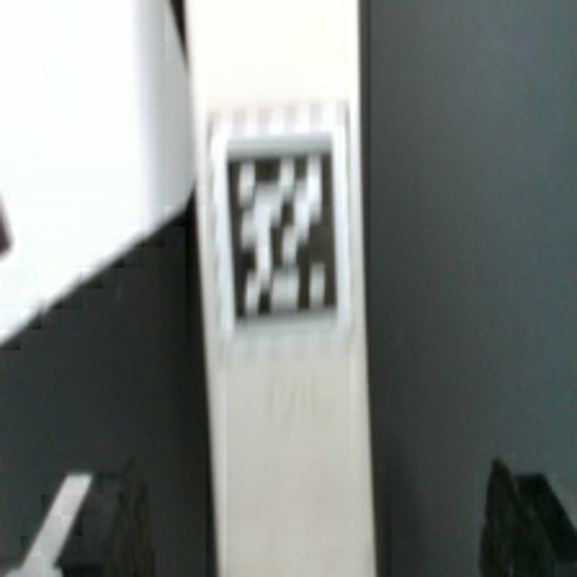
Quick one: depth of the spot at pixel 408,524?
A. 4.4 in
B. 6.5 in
A.
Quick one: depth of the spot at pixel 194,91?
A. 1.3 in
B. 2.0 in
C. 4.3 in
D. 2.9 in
D.
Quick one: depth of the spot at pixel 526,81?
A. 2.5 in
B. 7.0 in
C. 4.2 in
C.
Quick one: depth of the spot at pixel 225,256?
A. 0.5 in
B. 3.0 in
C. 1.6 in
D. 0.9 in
B.
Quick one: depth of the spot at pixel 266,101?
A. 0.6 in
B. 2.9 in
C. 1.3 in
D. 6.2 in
B.
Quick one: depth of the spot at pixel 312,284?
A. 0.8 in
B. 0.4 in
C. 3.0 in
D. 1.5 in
C.
